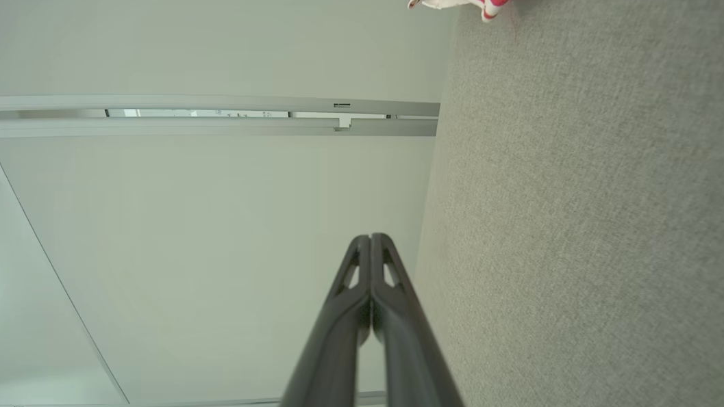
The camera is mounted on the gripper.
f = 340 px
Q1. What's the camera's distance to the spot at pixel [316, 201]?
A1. About 825mm

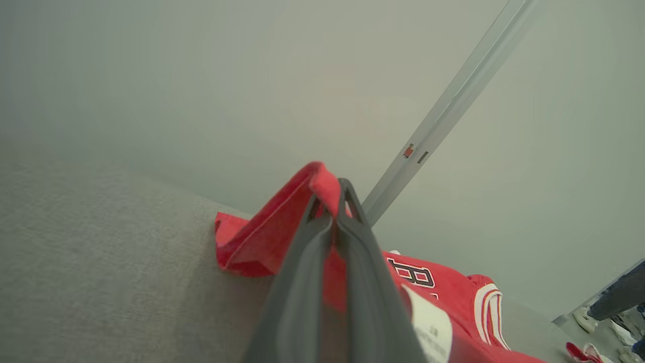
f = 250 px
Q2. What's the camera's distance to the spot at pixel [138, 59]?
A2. About 445mm

